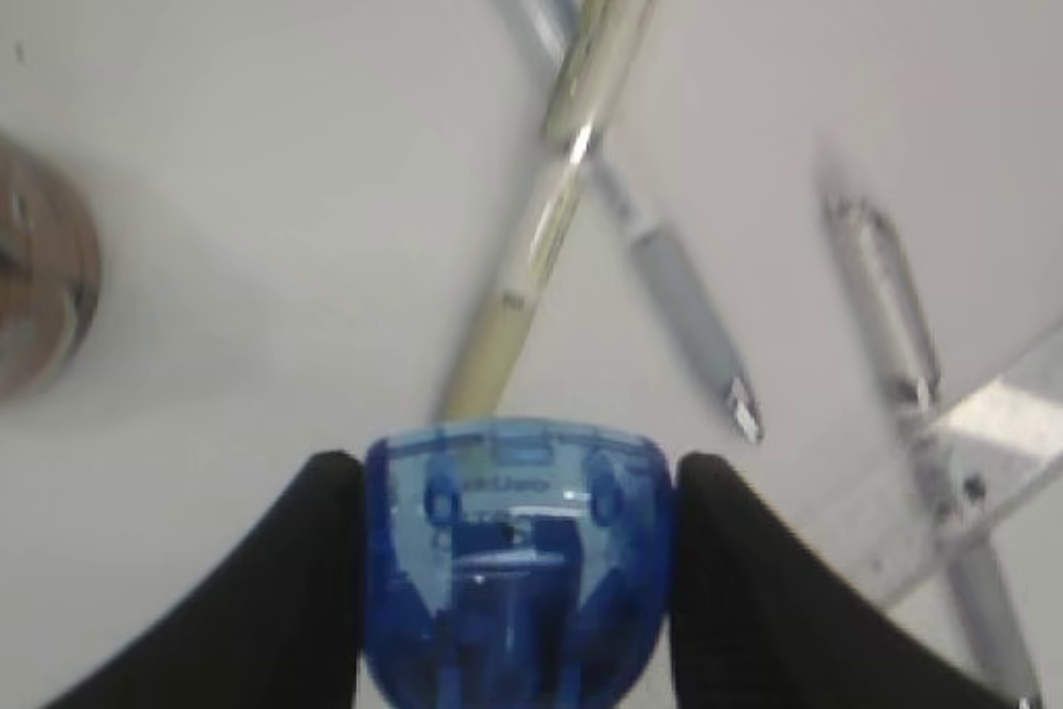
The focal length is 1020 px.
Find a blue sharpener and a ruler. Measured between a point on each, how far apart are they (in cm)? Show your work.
Blue sharpener: pixel (519, 531), depth ≈ 11.1 cm
Ruler: pixel (885, 531), depth ≈ 25.3 cm
Offset across the image ≈ 10.0 cm
Depth offset = 25.3 − 11.1 = 14.2 cm
Distance = √(offset across the image² + depth offset²) = √(10.0² + 14.2²) = 17.4 cm
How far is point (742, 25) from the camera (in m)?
0.261
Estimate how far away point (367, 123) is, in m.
0.245
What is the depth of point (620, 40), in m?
0.234
